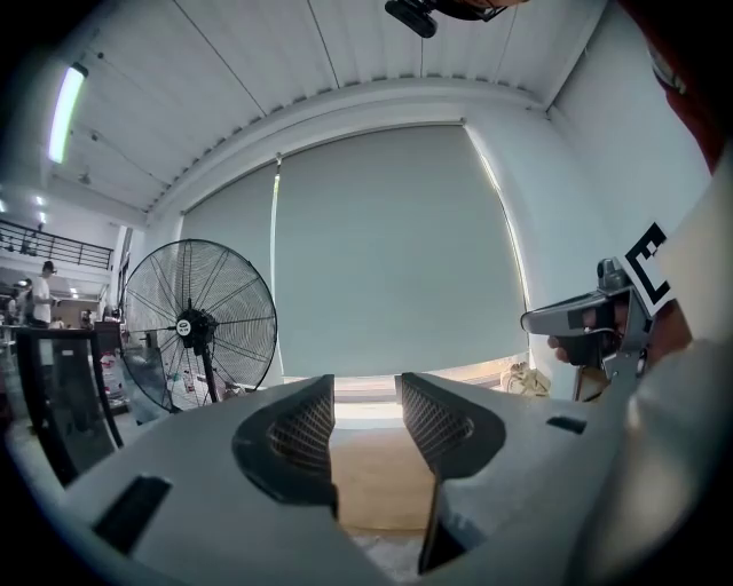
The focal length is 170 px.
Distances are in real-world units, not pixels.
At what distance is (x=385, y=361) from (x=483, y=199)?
126.8cm

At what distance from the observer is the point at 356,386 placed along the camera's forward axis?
3.588ft

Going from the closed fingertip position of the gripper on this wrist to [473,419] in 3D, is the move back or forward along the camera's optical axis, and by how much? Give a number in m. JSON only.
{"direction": "back", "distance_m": 0.049}

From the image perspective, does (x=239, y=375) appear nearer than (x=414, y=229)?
Yes

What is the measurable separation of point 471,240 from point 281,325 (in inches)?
54.88

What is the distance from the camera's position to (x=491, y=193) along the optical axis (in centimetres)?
98.8

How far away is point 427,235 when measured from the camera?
1.03 meters

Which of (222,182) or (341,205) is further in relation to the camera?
(222,182)

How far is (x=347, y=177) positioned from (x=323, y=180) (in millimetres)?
194

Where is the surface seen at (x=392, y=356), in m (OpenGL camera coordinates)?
(0.143, -0.405, -1.003)

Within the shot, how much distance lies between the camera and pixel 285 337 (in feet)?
3.68

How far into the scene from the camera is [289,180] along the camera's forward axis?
1.25 meters

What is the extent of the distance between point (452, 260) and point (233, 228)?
1.82 meters

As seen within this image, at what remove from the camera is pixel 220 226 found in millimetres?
1343

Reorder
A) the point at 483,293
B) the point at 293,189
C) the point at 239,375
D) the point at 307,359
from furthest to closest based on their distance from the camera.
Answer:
1. the point at 293,189
2. the point at 307,359
3. the point at 483,293
4. the point at 239,375

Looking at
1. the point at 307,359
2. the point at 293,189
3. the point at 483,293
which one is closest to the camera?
the point at 483,293

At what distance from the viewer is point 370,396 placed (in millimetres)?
1076

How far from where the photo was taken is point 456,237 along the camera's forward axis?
1.00 metres

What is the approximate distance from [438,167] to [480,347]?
1264 mm

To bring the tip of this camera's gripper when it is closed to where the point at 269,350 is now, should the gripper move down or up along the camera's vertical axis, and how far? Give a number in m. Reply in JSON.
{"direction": "down", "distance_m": 0.218}

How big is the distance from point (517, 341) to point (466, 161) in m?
1.33

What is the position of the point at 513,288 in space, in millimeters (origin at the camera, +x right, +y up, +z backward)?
(927, 4, -921)

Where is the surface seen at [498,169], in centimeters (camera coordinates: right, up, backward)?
(93.2, 85.9, -92.1)

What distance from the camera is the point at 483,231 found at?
980 mm

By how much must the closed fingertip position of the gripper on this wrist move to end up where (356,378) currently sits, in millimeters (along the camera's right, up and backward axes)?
(-82, -508, -915)

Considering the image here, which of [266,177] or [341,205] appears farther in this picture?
[266,177]

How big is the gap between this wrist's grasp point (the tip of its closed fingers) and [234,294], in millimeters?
823
